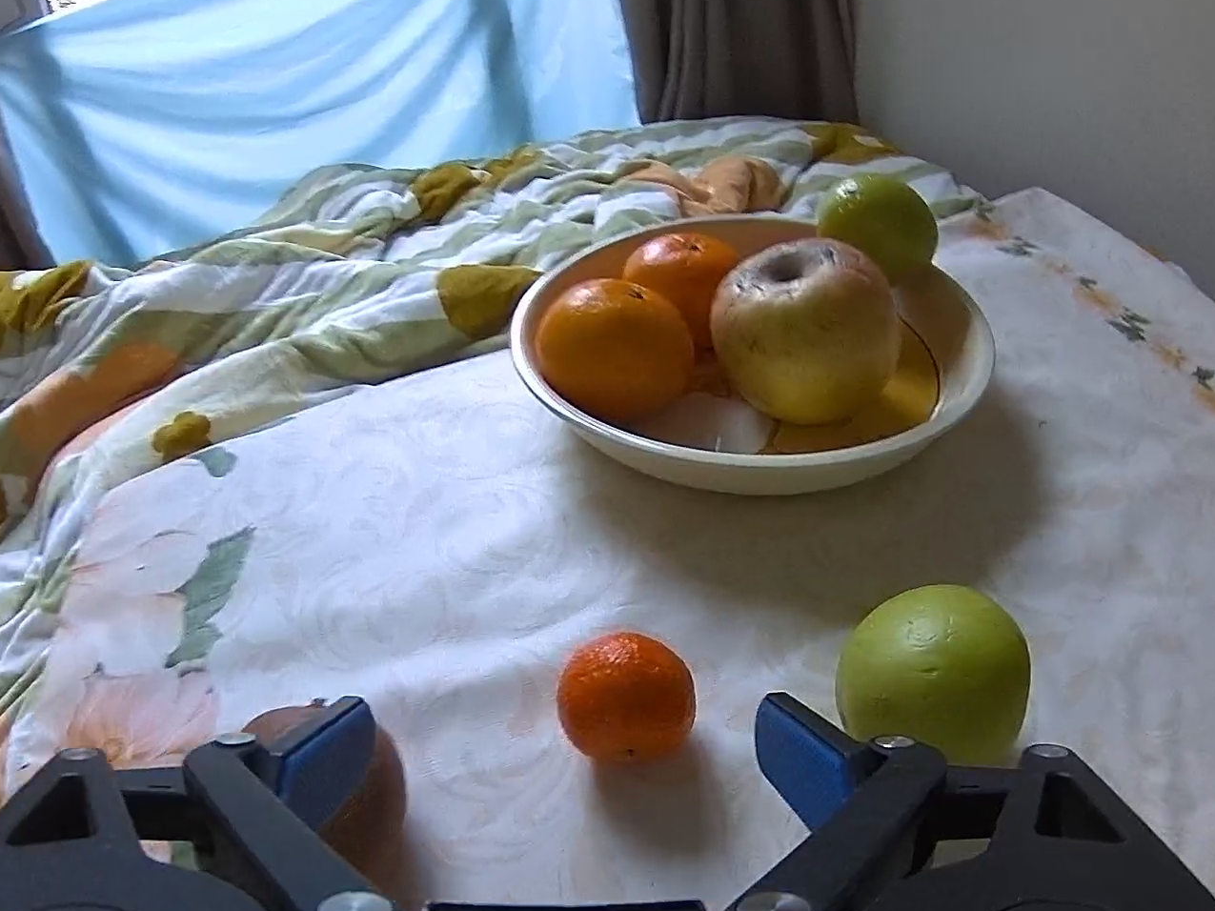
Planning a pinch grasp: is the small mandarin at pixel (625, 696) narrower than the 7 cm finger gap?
Yes
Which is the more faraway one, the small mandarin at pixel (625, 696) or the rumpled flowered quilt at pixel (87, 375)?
The rumpled flowered quilt sits farther back.
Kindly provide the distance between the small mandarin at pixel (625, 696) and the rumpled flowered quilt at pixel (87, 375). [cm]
I'd say 80.2 cm.
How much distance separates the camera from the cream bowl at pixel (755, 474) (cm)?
Maybe 21.1 cm.
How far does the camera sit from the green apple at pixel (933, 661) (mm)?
The camera is 140 mm from the green apple at pixel (933, 661).
